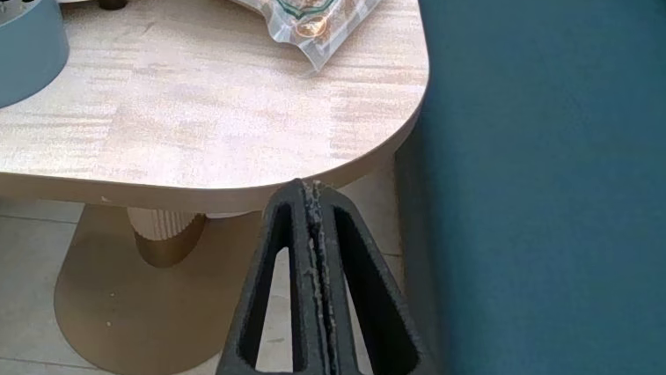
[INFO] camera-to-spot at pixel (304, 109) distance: 33.9 centimeters
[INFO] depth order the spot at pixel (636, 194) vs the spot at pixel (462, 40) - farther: the spot at pixel (462, 40)
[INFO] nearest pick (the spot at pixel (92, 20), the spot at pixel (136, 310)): the spot at pixel (92, 20)
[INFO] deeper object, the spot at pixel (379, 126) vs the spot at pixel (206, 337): the spot at pixel (206, 337)
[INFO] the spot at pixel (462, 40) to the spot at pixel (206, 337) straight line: 66.3 centimeters
